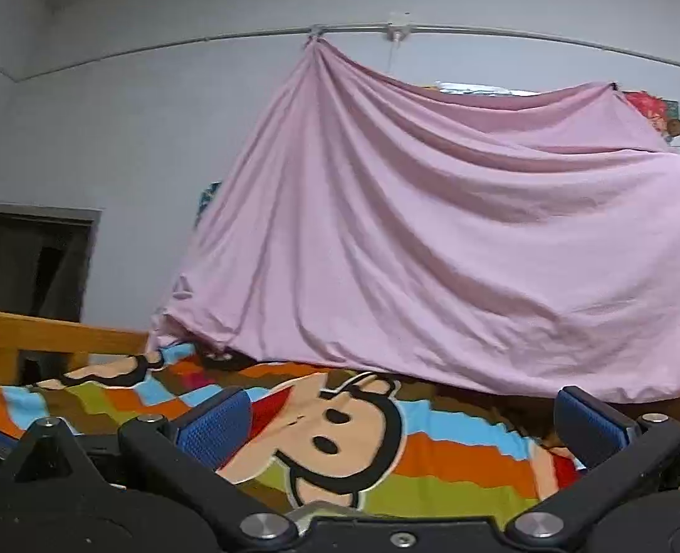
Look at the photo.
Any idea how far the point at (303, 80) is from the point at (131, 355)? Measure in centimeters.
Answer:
roughly 92.6 cm
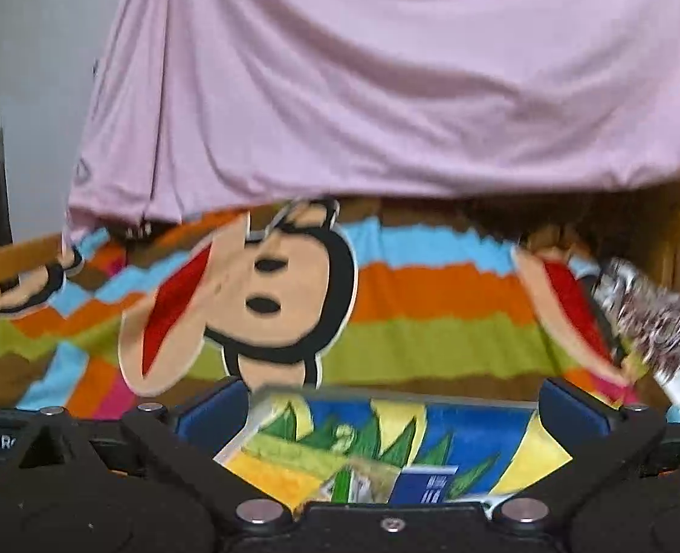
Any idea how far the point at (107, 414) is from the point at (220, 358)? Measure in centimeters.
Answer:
roughly 15.1 cm
